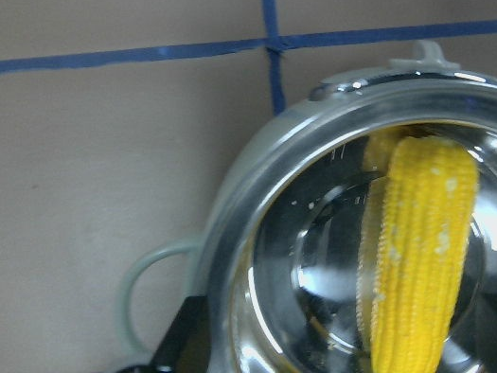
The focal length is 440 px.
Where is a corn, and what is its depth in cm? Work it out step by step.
Pixel: (432, 176)
Endpoints: (378, 251), (463, 263)
Size in the image = sqrt((463 - 378)^2 + (263 - 251)^2) = 86 px
Physical size: about 4.9 cm
Distance = focal length * physical size / size in the image = 440 * 4.9 / 86 = 25.1 cm
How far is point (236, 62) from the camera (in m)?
0.321
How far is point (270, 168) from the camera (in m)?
0.203
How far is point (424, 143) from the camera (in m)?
0.253
